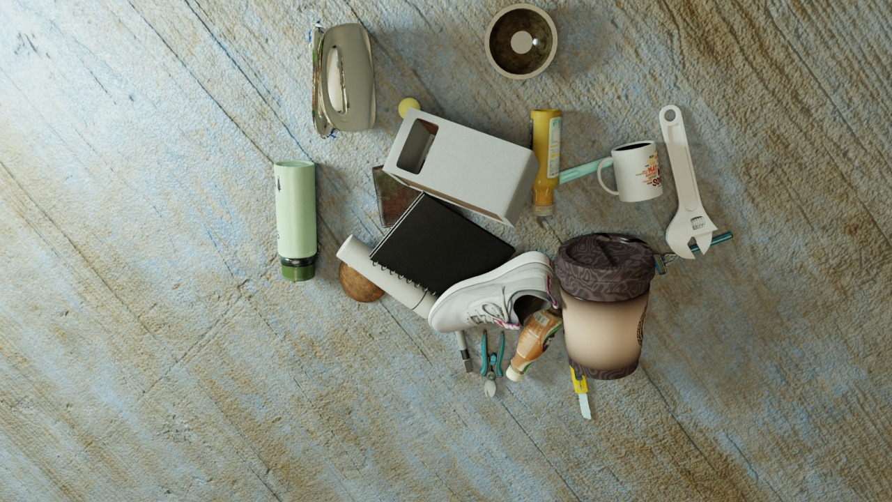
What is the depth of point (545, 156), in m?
1.115
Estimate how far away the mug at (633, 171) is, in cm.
111.4
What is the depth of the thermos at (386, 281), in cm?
124.1
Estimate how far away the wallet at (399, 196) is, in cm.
119.7
